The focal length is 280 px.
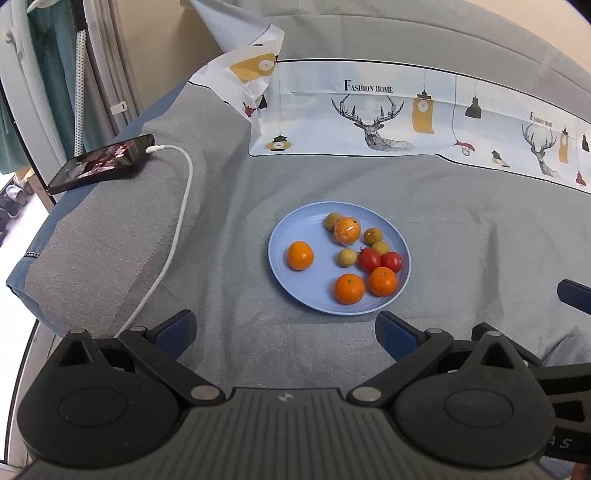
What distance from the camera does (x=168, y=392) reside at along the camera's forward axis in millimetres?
57

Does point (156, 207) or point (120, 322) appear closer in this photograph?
point (120, 322)

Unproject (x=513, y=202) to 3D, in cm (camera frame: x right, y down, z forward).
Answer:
(50.3, -9.6, 45.6)

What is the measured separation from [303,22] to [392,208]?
485 mm

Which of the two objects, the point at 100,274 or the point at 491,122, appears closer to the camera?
the point at 100,274

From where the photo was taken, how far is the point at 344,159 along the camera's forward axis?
54.5cm

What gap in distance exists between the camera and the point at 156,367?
0.068m

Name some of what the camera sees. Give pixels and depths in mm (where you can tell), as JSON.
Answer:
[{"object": "grey bedspread", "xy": [461, 229], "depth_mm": 414}, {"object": "white cable", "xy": [177, 229]}, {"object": "small yellow-brown round fruit", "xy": [332, 221], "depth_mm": 401}, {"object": "round light-blue plate", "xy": [284, 236], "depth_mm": 395}, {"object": "phone", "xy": [102, 163], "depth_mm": 260}, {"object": "orange", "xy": [301, 256], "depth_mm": 351}]

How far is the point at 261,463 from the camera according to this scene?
1.53 inches

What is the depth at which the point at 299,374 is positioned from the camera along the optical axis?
27.6cm

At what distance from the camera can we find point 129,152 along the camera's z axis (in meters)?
0.264

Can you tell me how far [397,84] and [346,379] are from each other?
2.163ft

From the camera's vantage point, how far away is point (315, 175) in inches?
19.97

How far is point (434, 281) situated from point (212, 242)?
321 mm

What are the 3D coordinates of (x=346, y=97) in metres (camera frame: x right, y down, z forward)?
(0.145, -0.370, 0.603)

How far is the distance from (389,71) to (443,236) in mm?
438

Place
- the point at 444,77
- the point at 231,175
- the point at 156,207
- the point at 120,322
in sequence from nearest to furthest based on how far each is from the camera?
1. the point at 120,322
2. the point at 156,207
3. the point at 231,175
4. the point at 444,77

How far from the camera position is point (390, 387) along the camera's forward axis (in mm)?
62
